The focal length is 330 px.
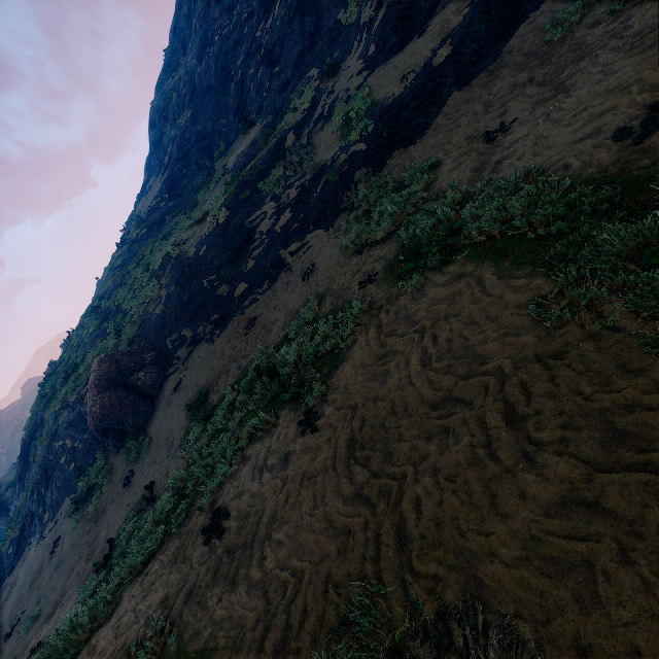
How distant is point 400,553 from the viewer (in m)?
2.80

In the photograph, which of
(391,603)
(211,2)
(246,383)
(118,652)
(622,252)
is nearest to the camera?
(391,603)

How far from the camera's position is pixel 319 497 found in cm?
388

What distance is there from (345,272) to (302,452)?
4.72 metres

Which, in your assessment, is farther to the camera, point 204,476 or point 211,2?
point 211,2

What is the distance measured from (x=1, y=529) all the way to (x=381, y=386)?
231 feet

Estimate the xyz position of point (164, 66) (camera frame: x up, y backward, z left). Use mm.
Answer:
(26473, -33156, 16630)

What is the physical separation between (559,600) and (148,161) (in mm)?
41932

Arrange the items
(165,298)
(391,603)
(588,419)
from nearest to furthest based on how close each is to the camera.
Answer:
(588,419) < (391,603) < (165,298)

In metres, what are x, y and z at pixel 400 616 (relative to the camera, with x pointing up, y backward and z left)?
(-2.14, -2.46, -0.53)

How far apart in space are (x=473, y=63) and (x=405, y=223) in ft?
18.4

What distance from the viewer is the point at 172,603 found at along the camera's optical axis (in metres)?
4.25

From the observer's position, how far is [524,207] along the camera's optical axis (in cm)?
434

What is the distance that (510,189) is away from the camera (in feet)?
15.5

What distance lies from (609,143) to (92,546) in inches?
614

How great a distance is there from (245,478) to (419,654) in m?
3.91

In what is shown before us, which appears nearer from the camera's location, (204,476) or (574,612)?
(574,612)

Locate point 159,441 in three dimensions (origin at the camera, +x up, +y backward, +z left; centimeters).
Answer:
(-382, -1127, 583)

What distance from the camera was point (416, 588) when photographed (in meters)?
2.51

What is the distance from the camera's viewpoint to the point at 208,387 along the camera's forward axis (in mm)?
10656

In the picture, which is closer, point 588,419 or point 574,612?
point 574,612

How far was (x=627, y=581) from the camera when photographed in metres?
1.78

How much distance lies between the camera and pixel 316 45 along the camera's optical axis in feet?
48.8
